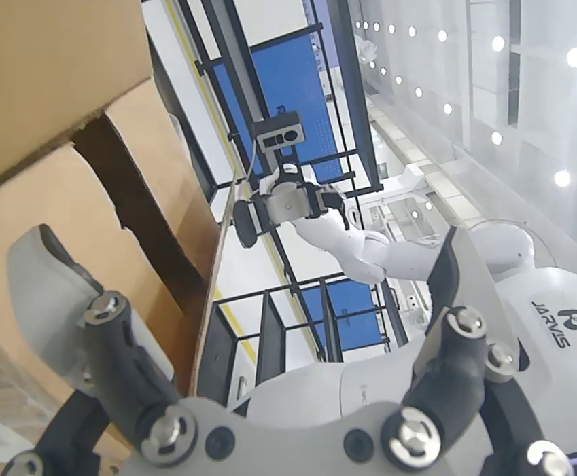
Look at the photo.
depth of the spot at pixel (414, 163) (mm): 6089
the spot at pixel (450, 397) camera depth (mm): 65
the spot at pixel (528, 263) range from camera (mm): 556
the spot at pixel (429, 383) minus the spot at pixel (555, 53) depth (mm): -3877
